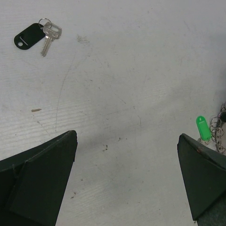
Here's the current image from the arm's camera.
Query: What's the fingertip-to-target distance if the target is the black tag at (28, 36)?
Result: ~22.6cm
